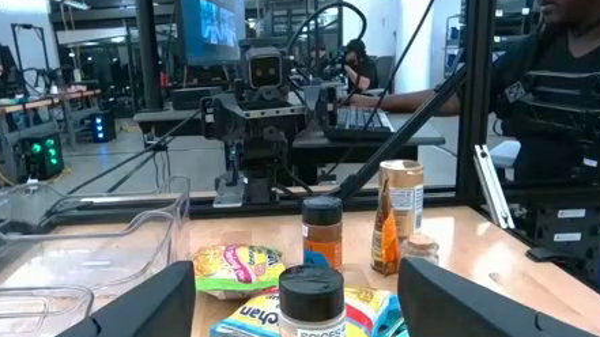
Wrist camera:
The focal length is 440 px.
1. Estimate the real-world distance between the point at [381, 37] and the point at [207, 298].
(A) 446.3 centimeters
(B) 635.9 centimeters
(A) 446.3 centimeters
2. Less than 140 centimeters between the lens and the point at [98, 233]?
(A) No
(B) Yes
(B) Yes
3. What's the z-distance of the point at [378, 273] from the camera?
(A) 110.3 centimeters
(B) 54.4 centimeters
(B) 54.4 centimeters
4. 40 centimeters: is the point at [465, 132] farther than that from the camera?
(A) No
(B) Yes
(B) Yes
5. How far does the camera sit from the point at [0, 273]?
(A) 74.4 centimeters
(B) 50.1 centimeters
(B) 50.1 centimeters
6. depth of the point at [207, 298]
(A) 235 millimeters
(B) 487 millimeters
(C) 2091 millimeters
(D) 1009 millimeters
(B) 487 millimeters
